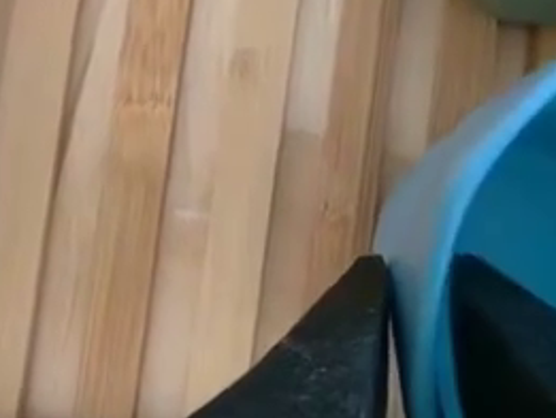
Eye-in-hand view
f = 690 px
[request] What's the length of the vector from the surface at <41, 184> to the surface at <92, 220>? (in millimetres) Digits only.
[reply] 15
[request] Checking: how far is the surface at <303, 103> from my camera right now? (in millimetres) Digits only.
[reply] 182
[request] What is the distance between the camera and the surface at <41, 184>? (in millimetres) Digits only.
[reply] 180
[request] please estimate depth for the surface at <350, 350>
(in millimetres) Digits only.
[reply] 74
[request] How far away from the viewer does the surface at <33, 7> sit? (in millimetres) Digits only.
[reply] 178
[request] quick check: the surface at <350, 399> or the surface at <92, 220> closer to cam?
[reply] surface at <350, 399>
